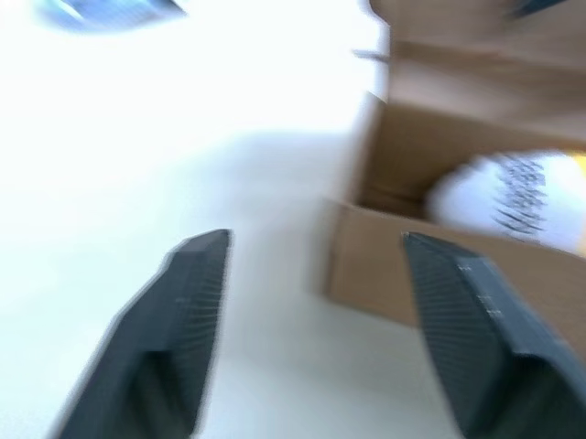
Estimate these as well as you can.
What is the true 3D distance from point column 437, row 240 to point column 515, row 315? Point column 515, row 315 lies at a distance from point column 437, row 240 of about 3.4cm.
Out of point column 498, row 167 and point column 469, row 286, which one is the farther away? Of point column 498, row 167 and point column 469, row 286, the more remote from the camera is point column 498, row 167.
How much distance separates the camera from point column 516, row 304? From where the picture was taken, point column 516, row 304 is about 6.3cm away.
does point column 437, row 240 exceed 6cm in distance from the camera Yes
How far into the scene is point column 475, row 178, counting from the camera? Point column 475, row 178 is at a depth of 18.5cm.
what is distance between point column 498, row 167 and point column 475, row 178 Point column 475, row 178 lies at a distance from point column 498, row 167 of about 1.3cm.
Tell me the distance from the viewpoint to point column 579, row 217. The z-distance from the camera to point column 579, row 217 is 16.3cm.
